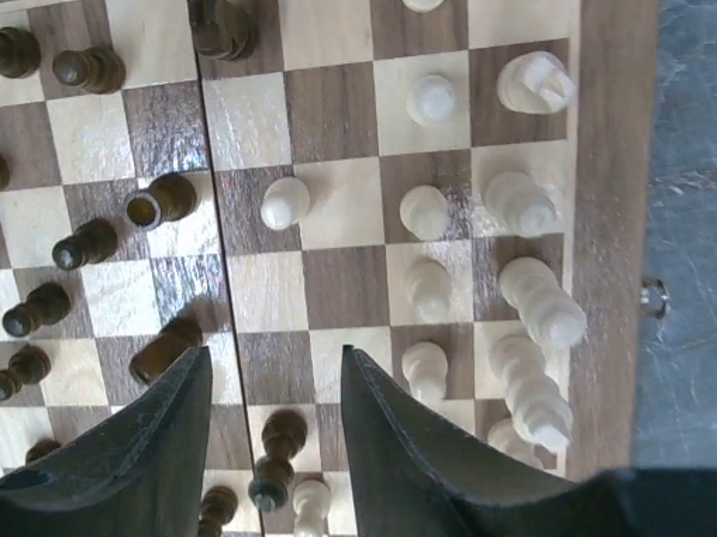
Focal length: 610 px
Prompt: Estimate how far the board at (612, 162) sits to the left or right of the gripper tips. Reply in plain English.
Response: The lateral shift required before the jaws line up with the board at (612, 162) is 0.108 m to the right.

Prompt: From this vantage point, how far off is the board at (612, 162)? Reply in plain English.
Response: The board at (612, 162) sits 0.194 m from the camera.

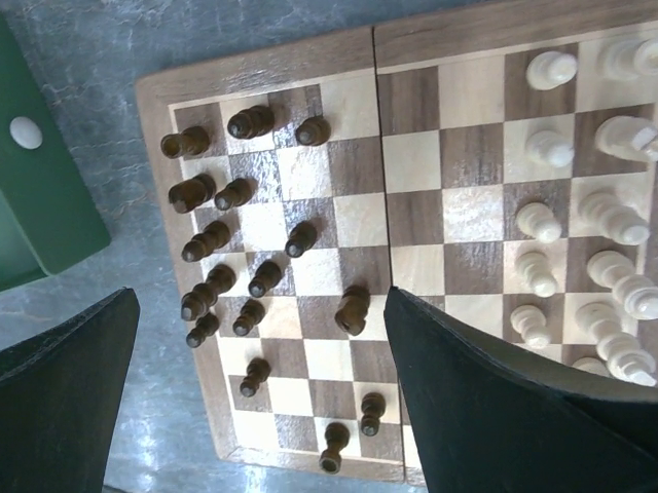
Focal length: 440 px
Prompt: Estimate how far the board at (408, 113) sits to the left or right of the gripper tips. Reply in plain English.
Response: The lateral shift required before the jaws line up with the board at (408, 113) is 0.075 m to the right.

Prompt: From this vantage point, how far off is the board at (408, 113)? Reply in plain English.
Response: The board at (408, 113) sits 0.225 m from the camera.

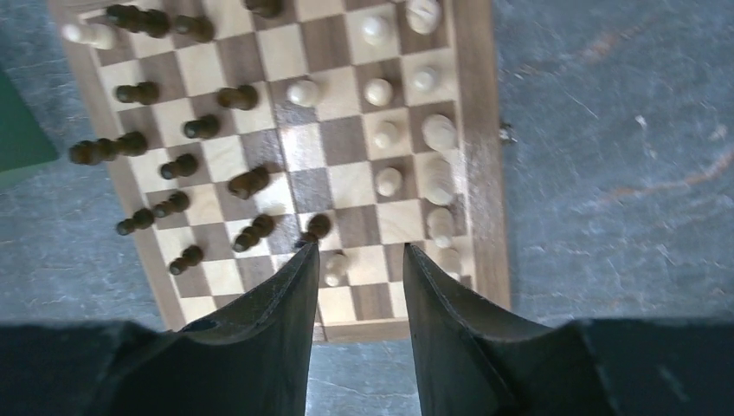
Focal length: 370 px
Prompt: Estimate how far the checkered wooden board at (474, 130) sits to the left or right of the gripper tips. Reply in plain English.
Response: The lateral shift required before the jaws line up with the checkered wooden board at (474, 130) is 0.072 m to the right.

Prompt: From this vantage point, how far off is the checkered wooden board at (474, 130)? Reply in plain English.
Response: The checkered wooden board at (474, 130) sits 0.236 m from the camera.

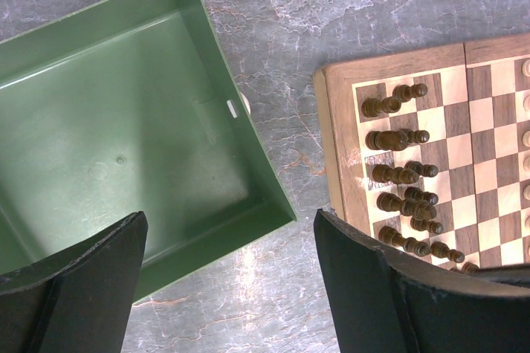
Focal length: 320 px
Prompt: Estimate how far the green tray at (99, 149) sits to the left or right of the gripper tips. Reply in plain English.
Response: The lateral shift required before the jaws line up with the green tray at (99, 149) is 0.105 m to the left.

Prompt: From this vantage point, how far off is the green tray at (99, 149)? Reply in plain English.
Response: The green tray at (99, 149) sits 0.255 m from the camera.

